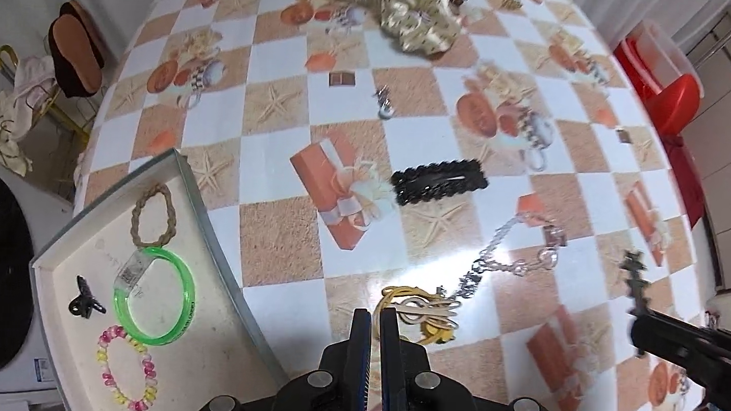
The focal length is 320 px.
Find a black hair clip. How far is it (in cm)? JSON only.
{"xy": [439, 189], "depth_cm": 25.0}
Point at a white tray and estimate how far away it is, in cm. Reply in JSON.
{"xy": [201, 216], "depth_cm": 21.9}
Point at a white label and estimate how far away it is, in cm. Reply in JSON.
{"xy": [134, 273], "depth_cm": 19.8}
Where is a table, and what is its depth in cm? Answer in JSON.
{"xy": [282, 235], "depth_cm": 23.6}
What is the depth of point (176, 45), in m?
0.28
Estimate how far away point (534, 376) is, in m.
0.22
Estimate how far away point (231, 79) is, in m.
0.27
